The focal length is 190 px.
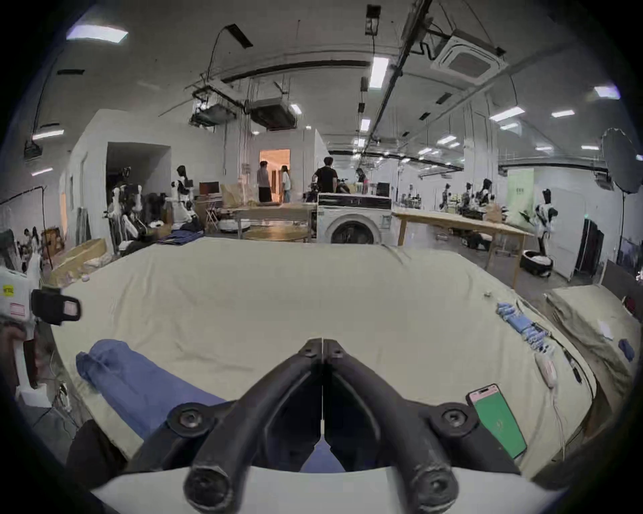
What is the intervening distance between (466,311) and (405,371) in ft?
1.044

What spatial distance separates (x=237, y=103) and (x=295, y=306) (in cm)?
625.5

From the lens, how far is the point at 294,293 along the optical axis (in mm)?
540

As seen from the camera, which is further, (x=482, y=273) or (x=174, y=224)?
(x=174, y=224)

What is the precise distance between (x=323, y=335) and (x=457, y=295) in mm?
466

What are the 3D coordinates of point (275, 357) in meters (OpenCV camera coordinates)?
(-0.085, 0.184, 0.311)

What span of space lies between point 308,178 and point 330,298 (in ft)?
20.210

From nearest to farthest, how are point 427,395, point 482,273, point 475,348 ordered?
1. point 427,395
2. point 475,348
3. point 482,273

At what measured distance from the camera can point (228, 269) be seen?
678mm

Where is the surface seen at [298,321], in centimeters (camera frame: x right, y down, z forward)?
(-5.2, 14.7, 41.9)

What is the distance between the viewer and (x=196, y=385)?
0.219 metres

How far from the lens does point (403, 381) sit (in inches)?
10.18

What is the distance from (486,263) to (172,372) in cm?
309.4

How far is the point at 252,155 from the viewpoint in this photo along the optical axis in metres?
5.820

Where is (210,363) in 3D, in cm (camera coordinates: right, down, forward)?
(-20.0, 19.3, 27.2)

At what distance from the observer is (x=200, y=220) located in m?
3.674

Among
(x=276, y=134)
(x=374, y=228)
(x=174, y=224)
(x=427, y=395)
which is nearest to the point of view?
(x=427, y=395)

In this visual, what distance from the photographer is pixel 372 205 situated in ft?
4.549

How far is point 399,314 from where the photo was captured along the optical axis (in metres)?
0.446

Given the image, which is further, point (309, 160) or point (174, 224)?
point (309, 160)

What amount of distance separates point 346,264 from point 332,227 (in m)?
0.767

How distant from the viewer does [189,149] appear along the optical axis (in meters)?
3.977

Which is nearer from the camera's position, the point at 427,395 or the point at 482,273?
the point at 427,395
